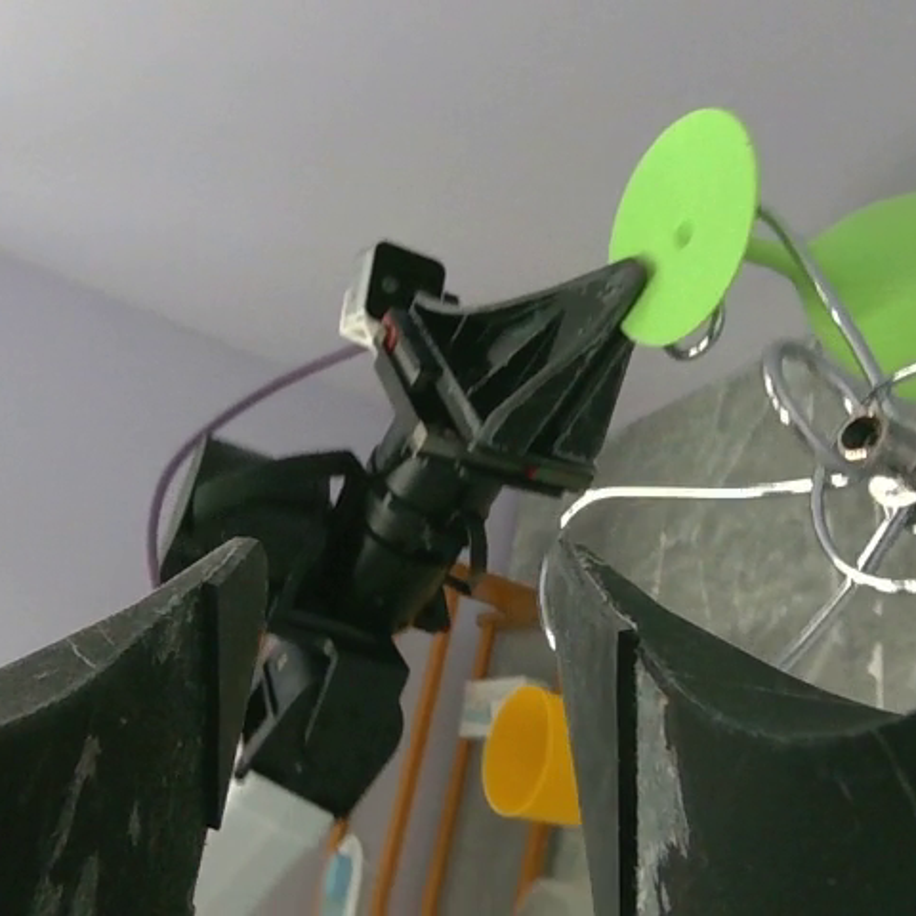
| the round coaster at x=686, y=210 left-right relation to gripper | right |
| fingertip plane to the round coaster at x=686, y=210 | 5.8 inches |
